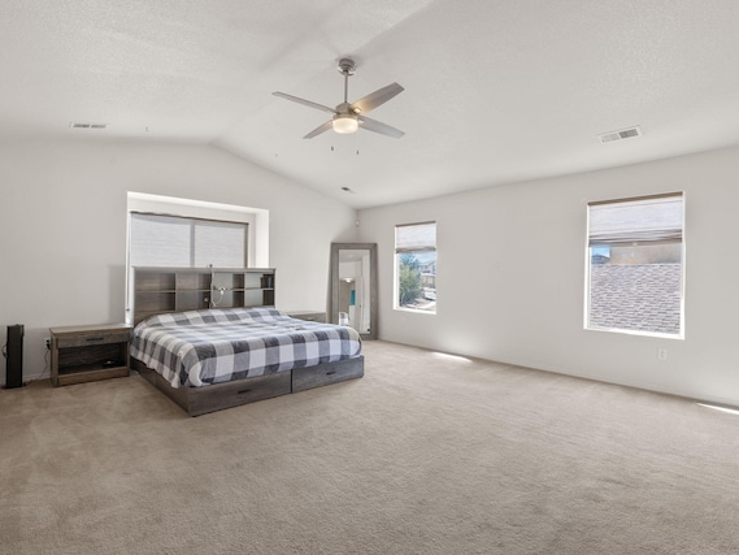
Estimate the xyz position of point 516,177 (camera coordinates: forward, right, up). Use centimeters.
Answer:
(540, 191, 131)

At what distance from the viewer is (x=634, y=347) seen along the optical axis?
4602 mm

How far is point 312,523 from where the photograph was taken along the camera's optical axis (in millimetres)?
2063

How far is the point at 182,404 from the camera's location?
366 cm

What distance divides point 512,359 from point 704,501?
3310mm

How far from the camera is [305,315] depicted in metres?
6.45

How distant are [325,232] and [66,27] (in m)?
5.00

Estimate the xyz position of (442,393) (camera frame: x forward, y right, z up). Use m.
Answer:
(4.28, 0.75, -1.20)

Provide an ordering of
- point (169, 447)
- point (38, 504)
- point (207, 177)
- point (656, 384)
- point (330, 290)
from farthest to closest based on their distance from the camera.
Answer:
point (330, 290), point (207, 177), point (656, 384), point (169, 447), point (38, 504)

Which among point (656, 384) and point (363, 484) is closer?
point (363, 484)

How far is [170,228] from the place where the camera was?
5.94 meters

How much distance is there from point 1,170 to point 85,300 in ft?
5.37

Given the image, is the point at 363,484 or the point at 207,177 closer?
the point at 363,484

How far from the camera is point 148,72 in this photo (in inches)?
129

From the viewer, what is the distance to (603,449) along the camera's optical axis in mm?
2993

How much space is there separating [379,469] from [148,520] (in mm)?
1317

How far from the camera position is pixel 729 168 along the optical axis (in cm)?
403

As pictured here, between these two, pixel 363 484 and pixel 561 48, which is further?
pixel 561 48

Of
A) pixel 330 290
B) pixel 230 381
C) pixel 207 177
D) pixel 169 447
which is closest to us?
pixel 169 447

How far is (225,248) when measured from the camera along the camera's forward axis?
6.50m

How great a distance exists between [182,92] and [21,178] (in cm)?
234

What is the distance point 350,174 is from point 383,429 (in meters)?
4.03

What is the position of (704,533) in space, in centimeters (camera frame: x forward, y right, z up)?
(205, 164, -125)
